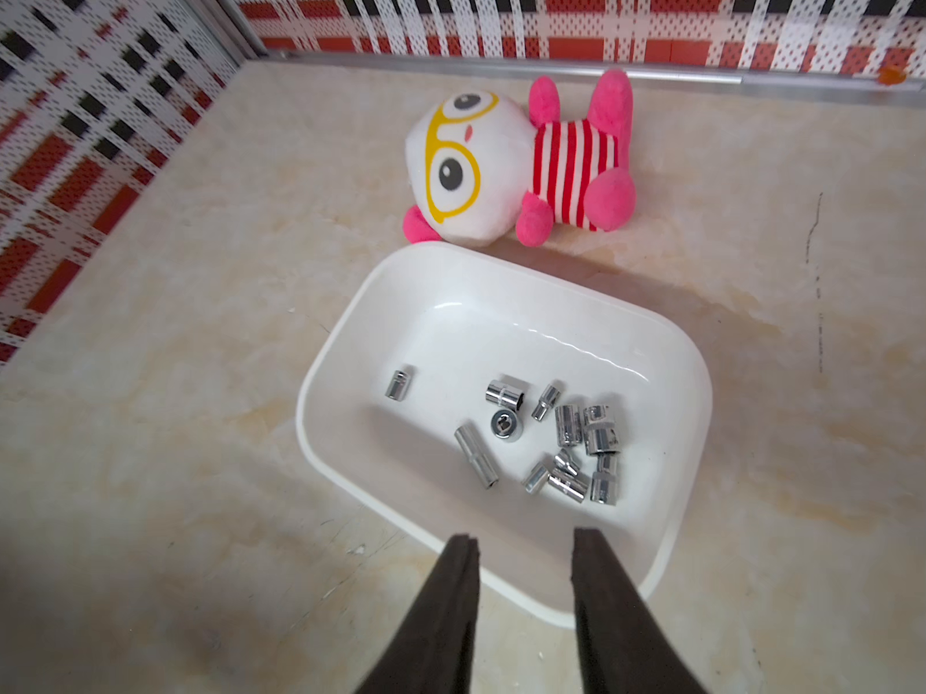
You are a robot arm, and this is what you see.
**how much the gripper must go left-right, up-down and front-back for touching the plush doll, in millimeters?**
left by 15 mm, up by 65 mm, forward by 262 mm

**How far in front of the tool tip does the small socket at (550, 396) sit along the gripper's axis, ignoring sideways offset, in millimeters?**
178 mm

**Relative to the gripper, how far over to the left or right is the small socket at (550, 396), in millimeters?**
right by 21 mm

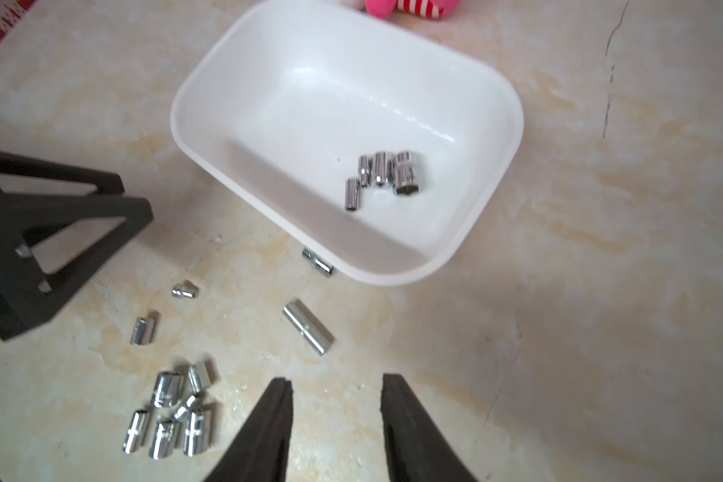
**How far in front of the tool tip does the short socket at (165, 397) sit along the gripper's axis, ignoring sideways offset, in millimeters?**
75 mm

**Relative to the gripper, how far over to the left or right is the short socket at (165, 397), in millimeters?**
left by 129 mm

